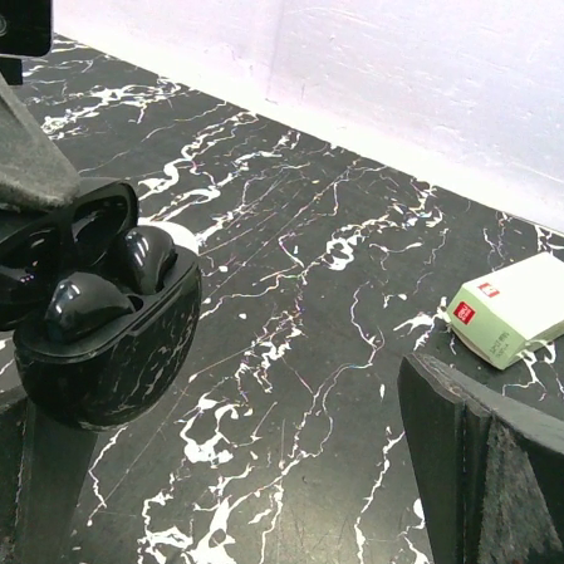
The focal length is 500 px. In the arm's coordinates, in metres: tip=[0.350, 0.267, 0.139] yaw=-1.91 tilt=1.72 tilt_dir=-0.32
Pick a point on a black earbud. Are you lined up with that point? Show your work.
Black earbud: at (146, 248)
Going straight down, the gripper lands at: (221, 534)
Error right in the image ≈ -0.028 m
Error up in the image ≈ -0.013 m (as if seen from straight overhead; perspective puts the point's pixel above the landing spot)
Image right, in the arm's axes = (cos(yaw), sin(yaw)) = (cos(-1.91), sin(-1.91)) = (-0.333, -0.943)
Image up, in the arm's axes = (-sin(yaw), cos(yaw)) = (0.943, -0.333)
Move = error right × image right + error up × image up = -0.028 × (-0.333, -0.943) + (-0.013) × (0.943, -0.333) = (-0.003, 0.031) m
Target = tip + move = (0.350, 0.267) + (-0.003, 0.031) = (0.347, 0.298) m
Distance to move = √((-0.003)² + 0.031²) = 0.031 m
Lined up (within 0.02 m)? 0.031 ≥ 0.02, so no
